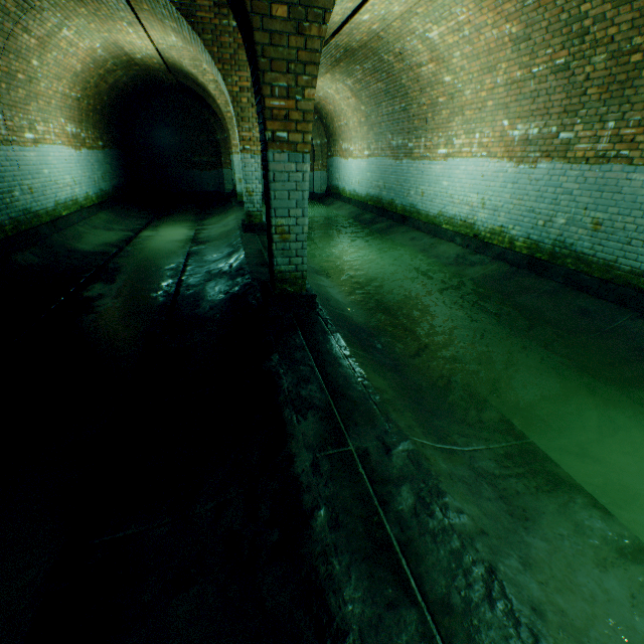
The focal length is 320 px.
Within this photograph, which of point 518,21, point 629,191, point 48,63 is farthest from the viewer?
point 48,63

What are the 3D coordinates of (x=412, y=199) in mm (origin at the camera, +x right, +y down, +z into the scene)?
(2740, -3720, 9797)

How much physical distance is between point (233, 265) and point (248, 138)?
335 centimetres

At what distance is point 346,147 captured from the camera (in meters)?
14.3

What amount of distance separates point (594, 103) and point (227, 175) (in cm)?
1504

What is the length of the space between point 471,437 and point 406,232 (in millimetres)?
7835

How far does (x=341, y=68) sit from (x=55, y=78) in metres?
7.72

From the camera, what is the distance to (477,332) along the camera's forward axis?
479 cm

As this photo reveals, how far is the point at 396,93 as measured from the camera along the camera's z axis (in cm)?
915

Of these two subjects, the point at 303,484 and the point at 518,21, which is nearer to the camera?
the point at 303,484

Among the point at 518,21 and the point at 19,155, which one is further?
the point at 19,155

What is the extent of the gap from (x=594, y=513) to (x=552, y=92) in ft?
20.4

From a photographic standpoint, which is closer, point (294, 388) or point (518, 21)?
point (294, 388)

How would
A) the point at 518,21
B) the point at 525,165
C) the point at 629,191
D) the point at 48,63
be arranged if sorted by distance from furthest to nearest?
the point at 48,63 → the point at 525,165 → the point at 518,21 → the point at 629,191

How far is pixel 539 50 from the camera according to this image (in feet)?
16.9

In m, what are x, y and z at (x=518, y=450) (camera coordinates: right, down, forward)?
(1.62, 1.06, 2.65)

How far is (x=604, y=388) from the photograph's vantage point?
3.65 m

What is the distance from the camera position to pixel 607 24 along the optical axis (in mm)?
4215

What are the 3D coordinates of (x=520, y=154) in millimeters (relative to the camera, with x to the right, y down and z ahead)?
(3747, -3158, 6070)

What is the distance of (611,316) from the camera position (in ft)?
14.9

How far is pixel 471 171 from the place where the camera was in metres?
7.33

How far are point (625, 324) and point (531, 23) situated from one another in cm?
475

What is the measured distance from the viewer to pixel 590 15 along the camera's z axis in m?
4.30
